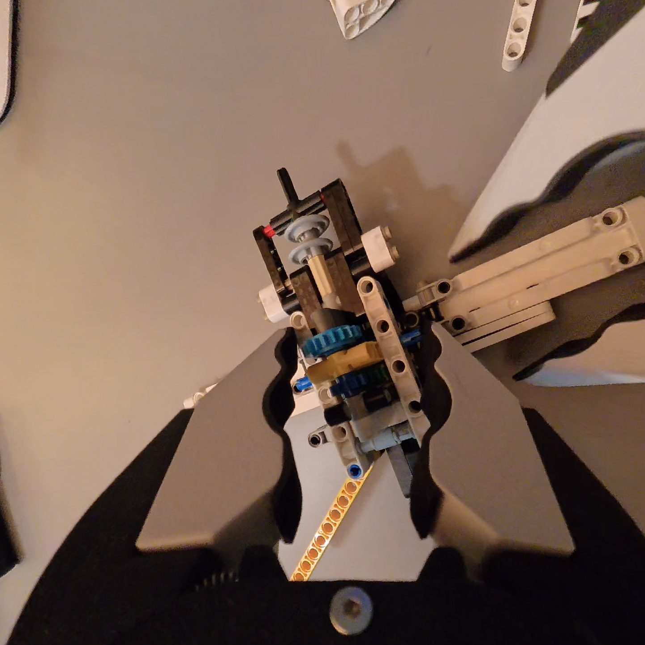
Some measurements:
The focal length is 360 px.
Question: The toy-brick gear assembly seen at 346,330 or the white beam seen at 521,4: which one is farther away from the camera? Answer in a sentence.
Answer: The white beam sits farther back.

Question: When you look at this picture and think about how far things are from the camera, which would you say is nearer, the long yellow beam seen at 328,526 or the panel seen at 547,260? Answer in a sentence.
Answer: The nearer one is the panel.

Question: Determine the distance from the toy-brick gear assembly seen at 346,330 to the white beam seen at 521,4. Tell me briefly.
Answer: Roughly 0.142 metres in a straight line.

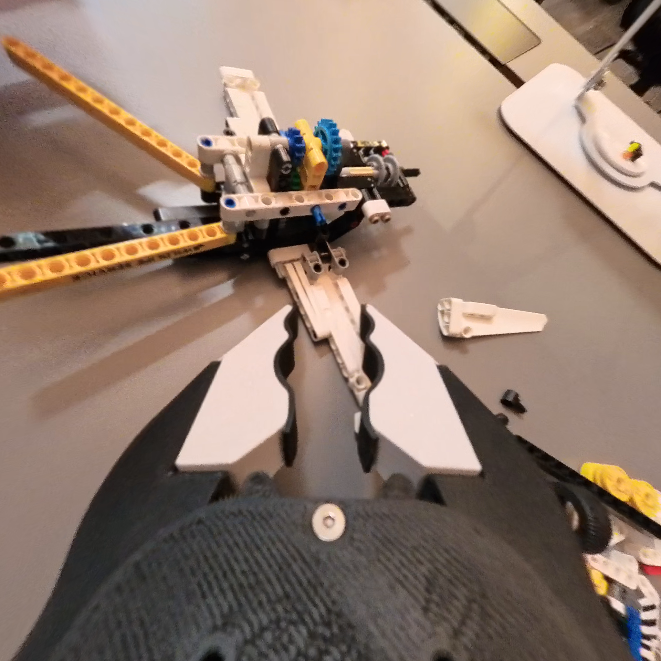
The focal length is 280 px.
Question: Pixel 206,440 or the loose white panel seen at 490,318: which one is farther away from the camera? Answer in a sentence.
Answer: The loose white panel seen at 490,318 sits farther back.

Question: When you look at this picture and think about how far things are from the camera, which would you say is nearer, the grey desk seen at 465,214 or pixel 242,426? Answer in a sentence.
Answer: The nearer one is pixel 242,426.

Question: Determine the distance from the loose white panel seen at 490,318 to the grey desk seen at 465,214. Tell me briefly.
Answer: Roughly 0.085 metres in a straight line.

